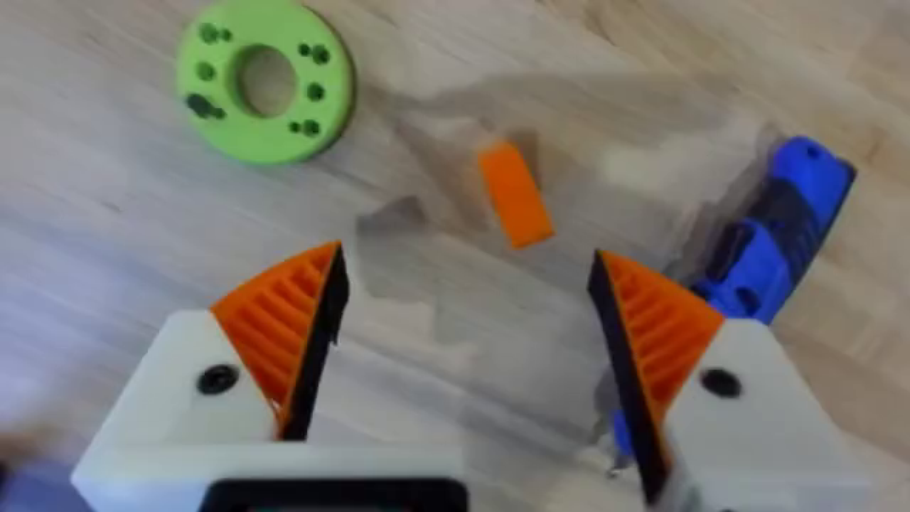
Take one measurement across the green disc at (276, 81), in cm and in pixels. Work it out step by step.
Actual span ≈ 9.5 cm
Edges: (178, 81), (353, 81)
Apparent span = 353 − 178 = 175 px
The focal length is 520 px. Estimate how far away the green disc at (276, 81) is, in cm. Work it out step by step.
Depth = focal length × actual span ÷ apparent span = 520 × 9.5 ÷ 175 = 28.2 cm
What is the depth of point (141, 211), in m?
0.317
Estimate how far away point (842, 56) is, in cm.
30.4
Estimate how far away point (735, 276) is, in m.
0.292
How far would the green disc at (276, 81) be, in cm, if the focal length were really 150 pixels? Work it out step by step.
Depth = focal length × actual span ÷ apparent span = 150 × 9.5 ÷ 175 = 8.1 cm
